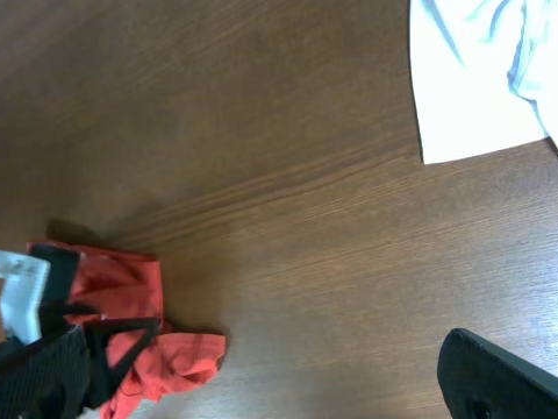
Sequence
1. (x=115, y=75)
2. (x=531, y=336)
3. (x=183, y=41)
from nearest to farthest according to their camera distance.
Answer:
(x=531, y=336)
(x=183, y=41)
(x=115, y=75)

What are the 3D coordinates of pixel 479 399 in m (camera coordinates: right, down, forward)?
(0.043, 0.040, 0.081)

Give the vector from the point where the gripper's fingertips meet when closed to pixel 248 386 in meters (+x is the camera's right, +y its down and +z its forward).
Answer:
(-0.032, 0.170, 0.339)

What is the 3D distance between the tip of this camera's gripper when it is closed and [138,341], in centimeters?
29.3

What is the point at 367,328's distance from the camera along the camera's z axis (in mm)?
384

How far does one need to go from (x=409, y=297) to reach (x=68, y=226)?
0.42 meters

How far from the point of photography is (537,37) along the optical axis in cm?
30.5

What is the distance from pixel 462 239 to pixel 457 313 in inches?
2.80

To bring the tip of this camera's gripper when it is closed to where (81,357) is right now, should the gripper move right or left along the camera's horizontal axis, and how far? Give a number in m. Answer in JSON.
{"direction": "left", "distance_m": 0.045}

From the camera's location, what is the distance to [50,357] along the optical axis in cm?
7.6

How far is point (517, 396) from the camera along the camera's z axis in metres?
0.07

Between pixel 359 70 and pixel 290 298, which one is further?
pixel 290 298

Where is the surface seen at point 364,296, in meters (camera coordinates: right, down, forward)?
(0.085, 0.087, 0.381)

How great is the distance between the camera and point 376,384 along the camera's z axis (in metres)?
0.39

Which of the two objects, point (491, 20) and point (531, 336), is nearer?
point (491, 20)

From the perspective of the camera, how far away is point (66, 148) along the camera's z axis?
460 millimetres

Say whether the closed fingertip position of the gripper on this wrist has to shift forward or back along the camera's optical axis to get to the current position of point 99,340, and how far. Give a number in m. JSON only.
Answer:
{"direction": "forward", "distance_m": 0.198}

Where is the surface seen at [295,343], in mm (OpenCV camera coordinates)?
(18, 145, 409)

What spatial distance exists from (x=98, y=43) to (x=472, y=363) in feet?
1.58

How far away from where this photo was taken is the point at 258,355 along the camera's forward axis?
0.42 m

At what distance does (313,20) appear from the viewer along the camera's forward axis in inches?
14.08

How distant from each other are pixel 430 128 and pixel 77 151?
1.321 ft

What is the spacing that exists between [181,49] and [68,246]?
0.27 m

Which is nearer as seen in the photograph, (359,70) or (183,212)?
(359,70)

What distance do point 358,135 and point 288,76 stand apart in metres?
0.09

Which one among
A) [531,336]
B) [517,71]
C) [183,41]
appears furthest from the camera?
[183,41]

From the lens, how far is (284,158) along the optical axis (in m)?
0.38
